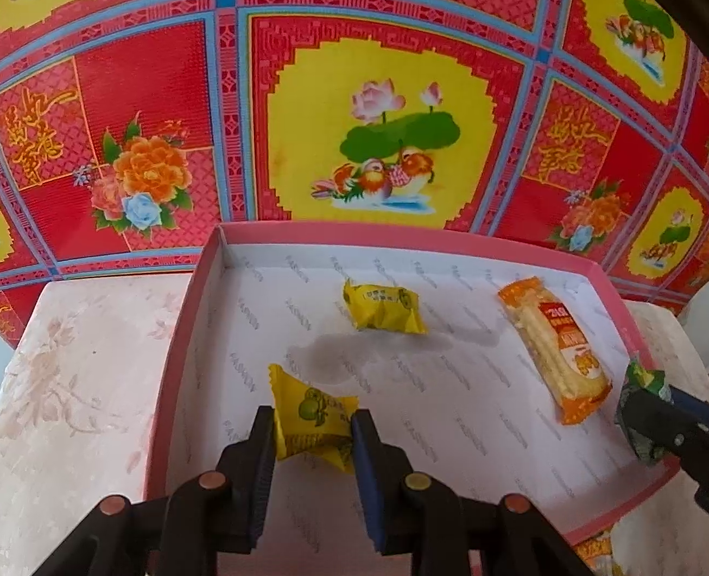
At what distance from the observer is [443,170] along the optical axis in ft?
0.552

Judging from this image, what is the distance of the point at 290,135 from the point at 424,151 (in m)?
0.067

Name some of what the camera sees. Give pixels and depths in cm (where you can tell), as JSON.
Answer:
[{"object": "shallow pink box", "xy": [178, 352], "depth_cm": 11.8}, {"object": "table", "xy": [69, 396], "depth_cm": 11.5}, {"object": "orange rice-cracker packet", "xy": [555, 352], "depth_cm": 15.7}, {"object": "small yellow snack packet", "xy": [311, 423], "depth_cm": 10.1}, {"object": "green pea packet", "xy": [642, 382]}]

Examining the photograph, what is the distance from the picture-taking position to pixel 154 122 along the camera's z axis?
122mm

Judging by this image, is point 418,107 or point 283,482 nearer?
point 283,482

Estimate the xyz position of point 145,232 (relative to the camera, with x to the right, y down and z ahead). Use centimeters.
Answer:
(-12.0, -3.7, 16.5)

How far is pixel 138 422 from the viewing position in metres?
0.118

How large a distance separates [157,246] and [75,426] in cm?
11.5

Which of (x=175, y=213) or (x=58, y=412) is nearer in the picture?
(x=58, y=412)

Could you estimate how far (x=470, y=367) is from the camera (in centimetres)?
16.7

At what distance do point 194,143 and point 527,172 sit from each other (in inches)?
7.10

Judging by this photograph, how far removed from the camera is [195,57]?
0.349 feet

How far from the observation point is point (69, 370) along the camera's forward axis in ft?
0.408

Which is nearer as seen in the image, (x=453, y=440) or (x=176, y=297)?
(x=453, y=440)

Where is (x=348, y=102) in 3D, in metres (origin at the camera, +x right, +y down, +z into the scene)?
(0.000, -0.086, 0.137)

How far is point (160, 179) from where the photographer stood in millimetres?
144

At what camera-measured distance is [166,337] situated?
0.501 feet

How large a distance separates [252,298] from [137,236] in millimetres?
82
